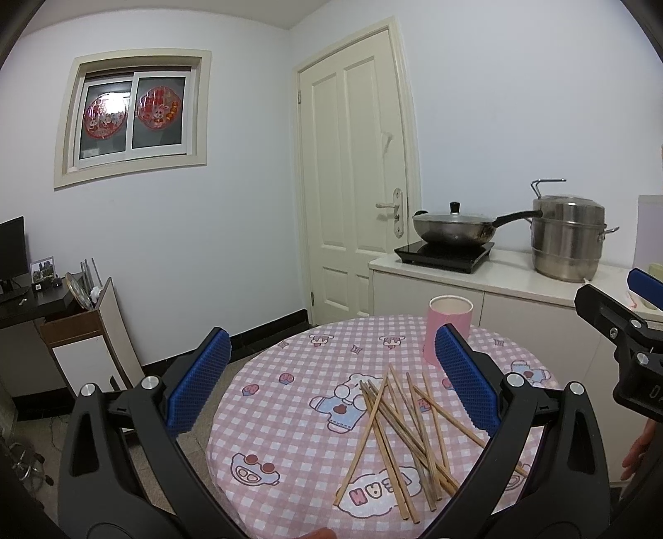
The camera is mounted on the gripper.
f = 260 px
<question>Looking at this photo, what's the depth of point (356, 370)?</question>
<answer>Close to 0.41 meters.</answer>
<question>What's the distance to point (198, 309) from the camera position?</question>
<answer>1.44 meters, roughly.</answer>
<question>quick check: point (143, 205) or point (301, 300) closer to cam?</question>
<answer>Point (143, 205), by the look of it.</answer>
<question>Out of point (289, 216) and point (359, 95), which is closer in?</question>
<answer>Point (359, 95) is closer to the camera.</answer>
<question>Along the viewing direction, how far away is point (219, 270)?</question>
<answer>The camera is 1.52 meters from point (219, 270).</answer>
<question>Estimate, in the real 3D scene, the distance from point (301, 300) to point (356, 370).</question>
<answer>I'd say 1.62 meters.</answer>
